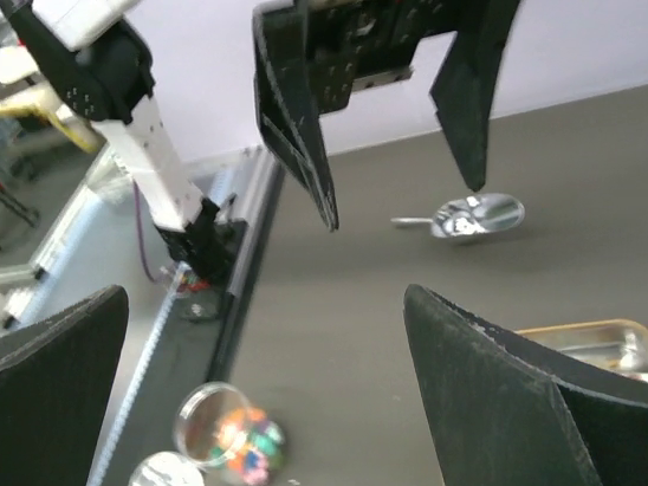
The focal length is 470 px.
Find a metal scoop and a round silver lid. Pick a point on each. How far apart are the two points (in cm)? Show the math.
Metal scoop: pixel (472, 214), depth ≈ 56.6 cm
Round silver lid: pixel (163, 483), depth ≈ 55.1 cm
Gap across the image ≈ 49.4 cm
Depth gap = 56.6 - 55.1 = 1.5 cm
Straight-line distance = √(gap across the image² + depth gap²) = √(49.4² + 1.5²) = 49.4 cm
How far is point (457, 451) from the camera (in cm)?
10.7
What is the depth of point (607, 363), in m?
0.434
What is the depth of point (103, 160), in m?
1.182
